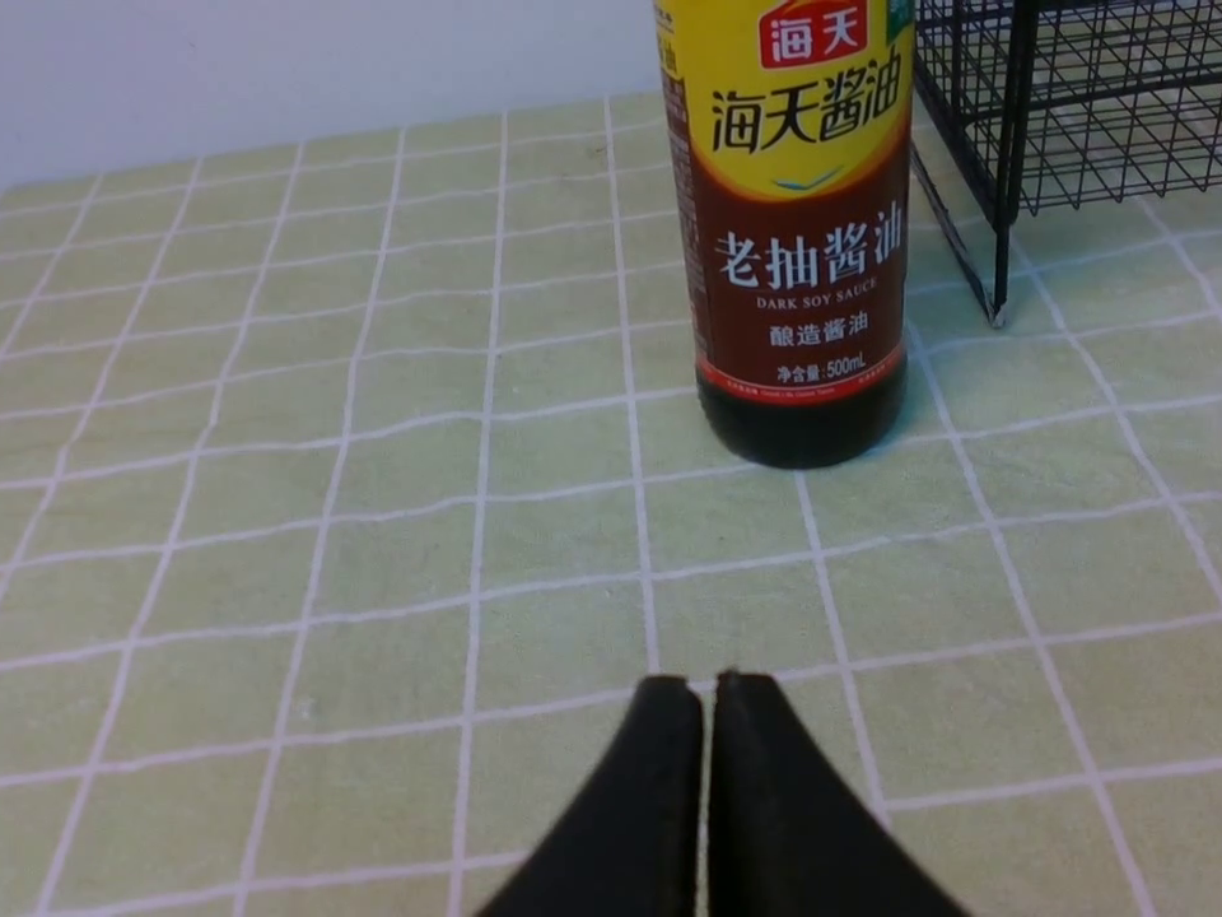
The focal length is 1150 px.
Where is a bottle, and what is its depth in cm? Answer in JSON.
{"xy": [786, 68], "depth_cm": 25.6}
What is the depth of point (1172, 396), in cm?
34.6
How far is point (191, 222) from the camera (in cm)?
50.5
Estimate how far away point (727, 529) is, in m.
0.327
